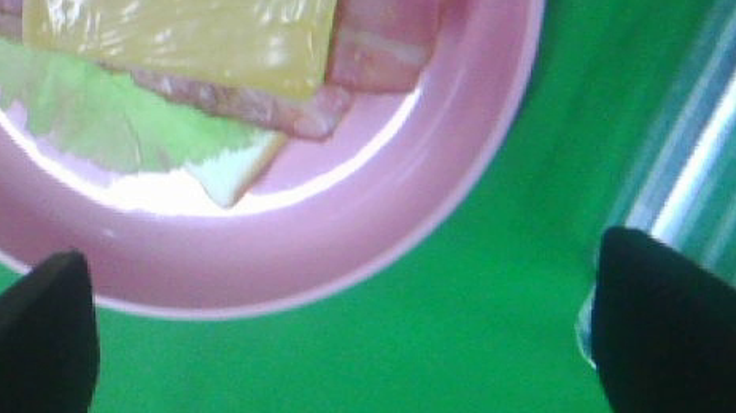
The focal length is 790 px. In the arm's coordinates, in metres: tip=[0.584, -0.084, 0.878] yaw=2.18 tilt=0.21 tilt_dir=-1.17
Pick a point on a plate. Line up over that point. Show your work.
Plate: at (345, 204)
Where the gripper would land: (394, 102)
Offset right in the picture ≈ -0.016 m
Offset up in the picture ≈ -0.042 m
Picture right, in the arm's axes = (cos(yaw), sin(yaw)) = (cos(2.18), sin(2.18)) = (-0.572, 0.820)
Picture up, in the arm's axes = (-sin(yaw), cos(yaw)) = (-0.820, -0.572)
Move = offset right × picture right + offset up × picture up = -0.016 × (-0.572, 0.820) + (-0.042) × (-0.820, -0.572) = (0.044, 0.011) m
Target = tip + move = (0.584, -0.084) + (0.044, 0.011) = (0.628, -0.073) m
Length of the move = √(0.044² + 0.011²) = 0.045 m
Lined up before the move (within 0.02 m)? 0.045 ≥ 0.02, so no
